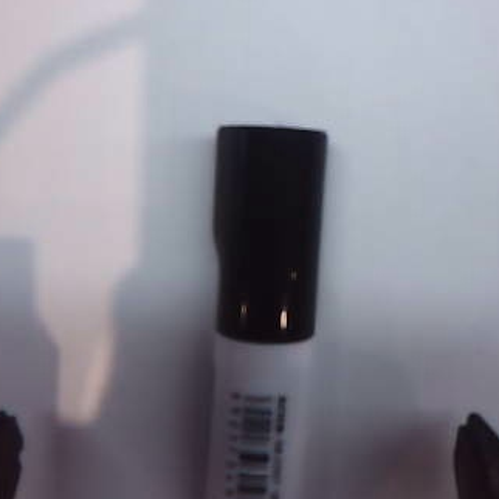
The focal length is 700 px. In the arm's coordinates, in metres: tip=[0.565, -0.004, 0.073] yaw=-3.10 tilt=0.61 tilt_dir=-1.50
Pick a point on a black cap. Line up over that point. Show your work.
Black cap: at (270, 168)
Spot straight below the gripper: (246, 430)
Error right in the picture ≈ 0.003 m
Error up in the picture ≈ 0.038 m
Picture right, in the arm's axes = (cos(yaw), sin(yaw)) = (cos(-3.10), sin(-3.10)) = (-0.999, -0.042)
Picture up, in the arm's axes = (-sin(yaw), cos(yaw)) = (0.042, -0.999)
Move = error right * picture right + error up * picture up = 0.003 * (-0.999, -0.042) + 0.038 * (0.042, -0.999) = (-0.001, -0.038) m
New position = tip + move = (0.565, -0.004) + (-0.001, -0.038) = (0.564, -0.042) m
Distance to move = sqrt((-0.001)^2 + (-0.038)^2) = 0.038 m
Lined up before the move (within 0.02 m)? 0.038 >= 0.02, so no
